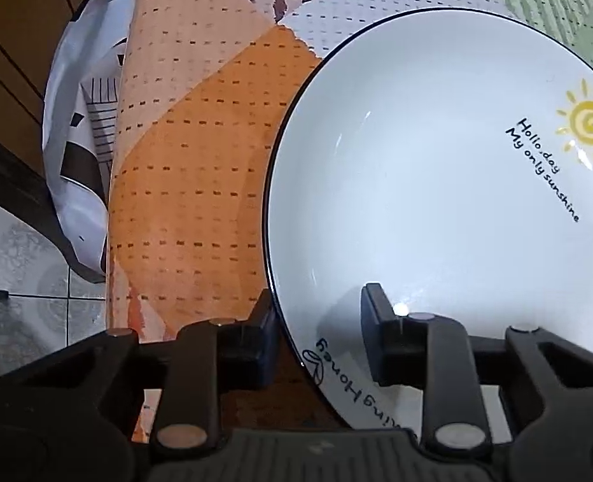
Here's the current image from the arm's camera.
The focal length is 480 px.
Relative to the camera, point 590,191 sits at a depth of 196 mm.
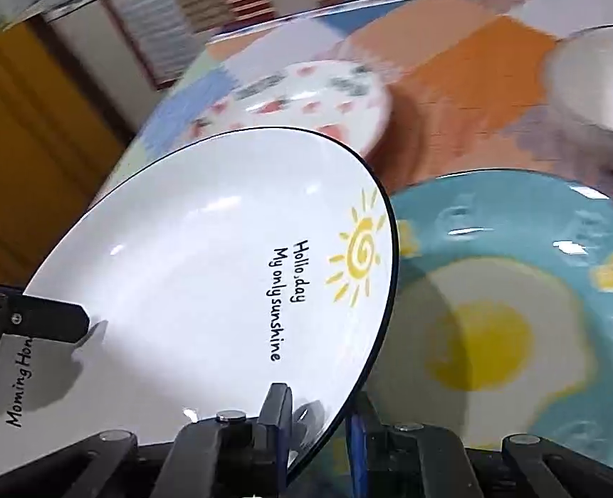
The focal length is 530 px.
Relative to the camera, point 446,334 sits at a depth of 270 mm.
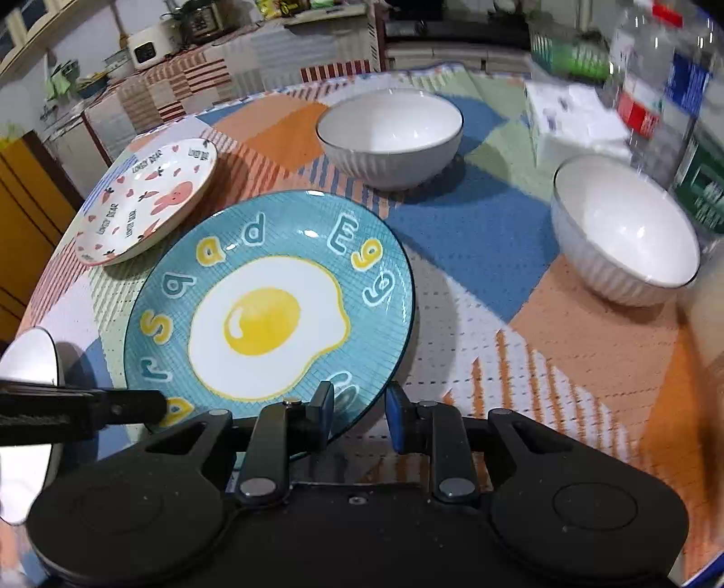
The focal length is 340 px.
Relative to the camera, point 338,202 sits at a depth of 231 mm.
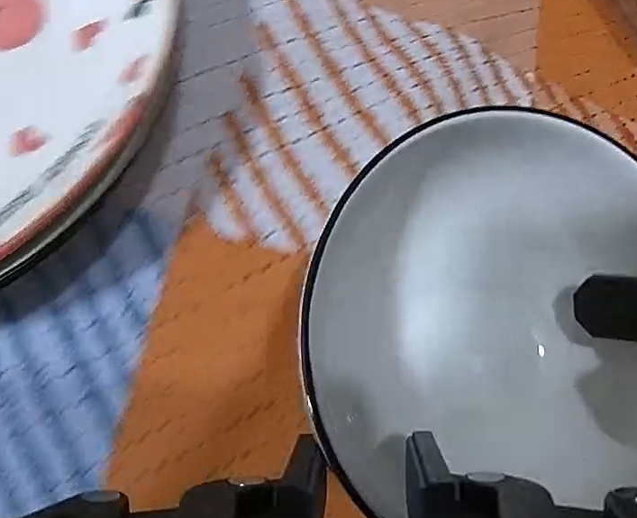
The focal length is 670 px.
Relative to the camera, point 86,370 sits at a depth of 209 mm.
